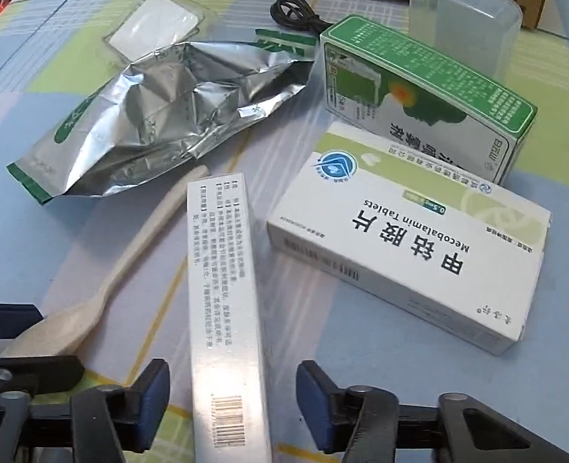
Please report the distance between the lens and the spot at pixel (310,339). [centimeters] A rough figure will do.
roughly 19 cm

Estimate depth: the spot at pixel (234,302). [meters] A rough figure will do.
roughly 0.16 m

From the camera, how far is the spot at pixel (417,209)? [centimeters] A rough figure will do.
roughly 19 cm

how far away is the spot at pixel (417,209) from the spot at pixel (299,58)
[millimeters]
roughly 118 mm

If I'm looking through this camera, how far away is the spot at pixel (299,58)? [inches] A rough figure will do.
roughly 10 in

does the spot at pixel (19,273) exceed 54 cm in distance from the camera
no

